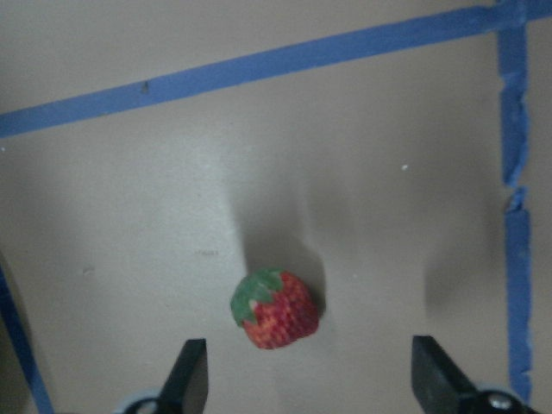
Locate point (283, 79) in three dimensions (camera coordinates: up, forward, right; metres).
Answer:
(0.050, 0.154, 0.002)

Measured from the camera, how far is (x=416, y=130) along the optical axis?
15.3 centimetres

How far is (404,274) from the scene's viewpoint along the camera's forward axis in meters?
0.168

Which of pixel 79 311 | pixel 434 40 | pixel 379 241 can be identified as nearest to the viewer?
pixel 434 40

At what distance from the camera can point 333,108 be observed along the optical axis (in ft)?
0.507

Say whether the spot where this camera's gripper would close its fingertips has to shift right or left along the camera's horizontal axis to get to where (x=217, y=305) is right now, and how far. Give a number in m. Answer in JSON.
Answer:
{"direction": "left", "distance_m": 0.039}

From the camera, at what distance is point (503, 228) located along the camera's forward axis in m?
0.158

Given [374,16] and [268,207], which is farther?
[268,207]

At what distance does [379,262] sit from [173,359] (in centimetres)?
10.8

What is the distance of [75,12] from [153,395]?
6.92 inches

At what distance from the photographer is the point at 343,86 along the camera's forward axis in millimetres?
152

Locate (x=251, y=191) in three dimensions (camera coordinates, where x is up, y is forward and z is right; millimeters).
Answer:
(7, 167, -11)

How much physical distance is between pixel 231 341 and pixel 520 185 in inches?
5.45

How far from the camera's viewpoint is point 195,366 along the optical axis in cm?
13.0

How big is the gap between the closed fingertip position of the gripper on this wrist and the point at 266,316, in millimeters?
22

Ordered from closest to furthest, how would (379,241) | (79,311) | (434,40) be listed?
(434,40) → (379,241) → (79,311)

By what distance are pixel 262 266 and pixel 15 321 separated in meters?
0.130

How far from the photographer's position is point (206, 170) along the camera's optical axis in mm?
167

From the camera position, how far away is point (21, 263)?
0.625ft

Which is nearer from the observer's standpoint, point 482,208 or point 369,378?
point 482,208

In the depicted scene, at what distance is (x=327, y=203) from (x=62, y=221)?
12.0cm

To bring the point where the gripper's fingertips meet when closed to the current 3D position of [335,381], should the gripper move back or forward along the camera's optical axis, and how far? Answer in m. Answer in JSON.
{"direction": "forward", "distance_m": 0.024}

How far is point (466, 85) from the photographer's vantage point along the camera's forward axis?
0.147 metres

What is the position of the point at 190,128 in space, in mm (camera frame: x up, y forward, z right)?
(33, 164, -36)

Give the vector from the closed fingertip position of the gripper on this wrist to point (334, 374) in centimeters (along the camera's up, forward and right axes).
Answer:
(-1.9, 2.3, 1.4)

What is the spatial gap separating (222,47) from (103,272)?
0.375 feet
